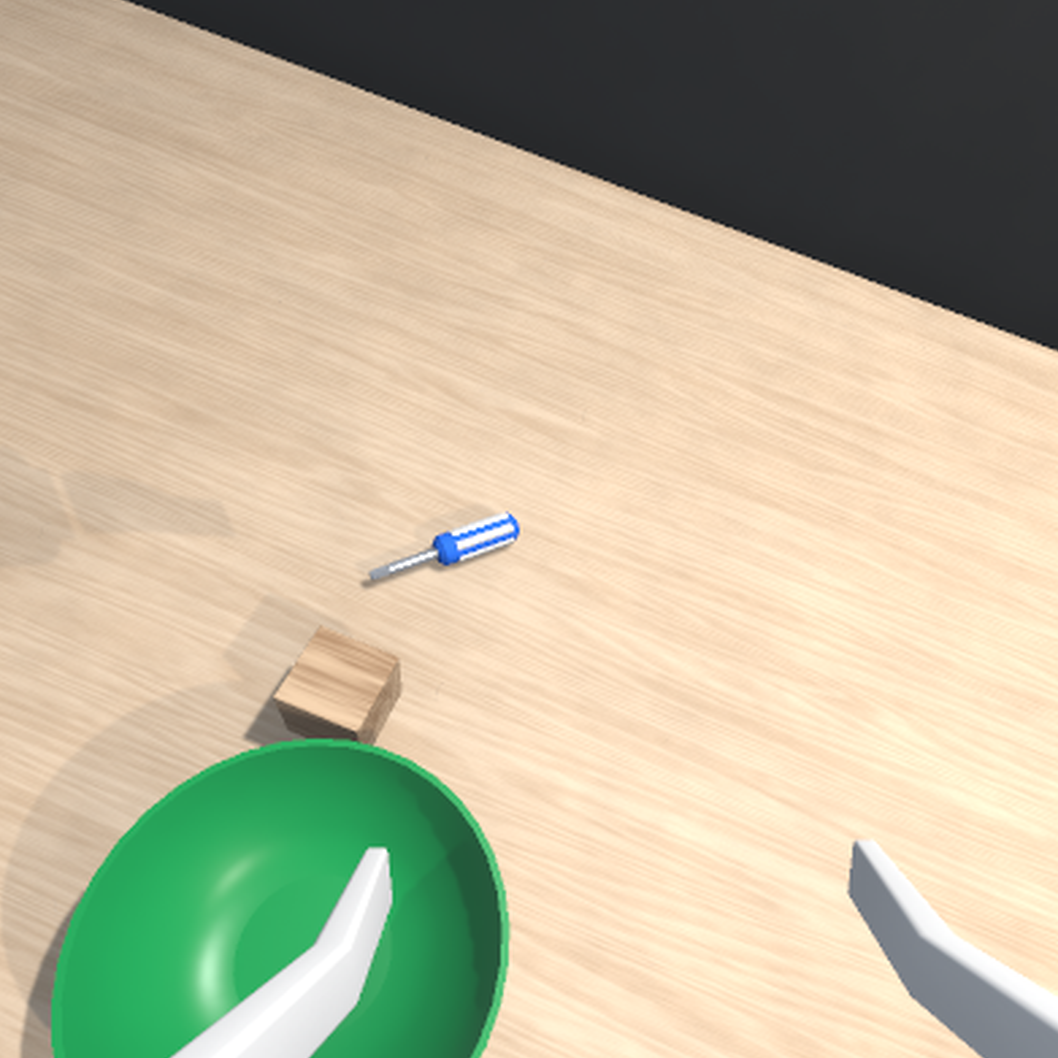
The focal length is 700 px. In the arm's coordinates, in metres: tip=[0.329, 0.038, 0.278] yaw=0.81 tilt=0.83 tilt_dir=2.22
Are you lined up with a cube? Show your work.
Cube: pixel (339, 688)
Where the gripper would land if lowered straight down: (510, 961)
Gap right in the image: about -0.082 m
Gap up in the image: about 0.107 m
Image right, in the arm's axes = (cos(yaw), sin(yaw)) = (cos(0.81), sin(0.81)) = (0.689, 0.724)
Image up, in the arm's axes = (-sin(yaw), cos(yaw)) = (-0.724, 0.689)
Move = gap right * image right + gap up * image up = -0.082 * (0.689, 0.724) + 0.107 * (-0.724, 0.689) = (-0.134, 0.014) m
Goal = tip + move = (0.329, 0.038) + (-0.134, 0.014) = (0.195, 0.052) m
Distance to move = sqrt((-0.134)^2 + 0.014^2) = 0.135 m
Lined up (within 0.02 m)? 0.135 >= 0.02, so no
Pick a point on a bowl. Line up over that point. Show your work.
Bowl: pixel (253, 910)
Where the gripper would land if lowered straight down: (510, 961)
Gap right in the image: about -0.109 m
Gap up in the image: about 0.020 m
Image right, in the arm's axes = (cos(yaw), sin(yaw)) = (cos(0.81), sin(0.81)) = (0.689, 0.724)
Image up, in the arm's axes = (-sin(yaw), cos(yaw)) = (-0.724, 0.689)
Move = gap right * image right + gap up * image up = -0.109 * (0.689, 0.724) + 0.020 * (-0.724, 0.689) = (-0.090, -0.065) m
Goal = tip + move = (0.329, 0.038) + (-0.090, -0.065) = (0.239, -0.027) m
Distance to move = sqrt((-0.090)^2 + (-0.065)^2) = 0.111 m
Lined up before moving (within 0.02 m)? 0.111 >= 0.02, so no
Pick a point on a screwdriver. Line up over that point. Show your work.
Screwdriver: pixel (461, 545)
Where the gripper would land if lowered straight down: (510, 961)
Gap right in the image: about -0.032 m
Gap up in the image: about 0.208 m
Image right, in the arm's axes = (cos(yaw), sin(yaw)) = (cos(0.81), sin(0.81)) = (0.689, 0.724)
Image up, in the arm's axes = (-sin(yaw), cos(yaw)) = (-0.724, 0.689)
Move = gap right * image right + gap up * image up = -0.032 * (0.689, 0.724) + 0.208 * (-0.724, 0.689) = (-0.173, 0.120) m
Goal = tip + move = (0.329, 0.038) + (-0.173, 0.120) = (0.156, 0.158) m
Distance to move = sqrt((-0.173)^2 + 0.120^2) = 0.211 m
Lined up before moving (within 0.02 m)? 0.211 >= 0.02, so no
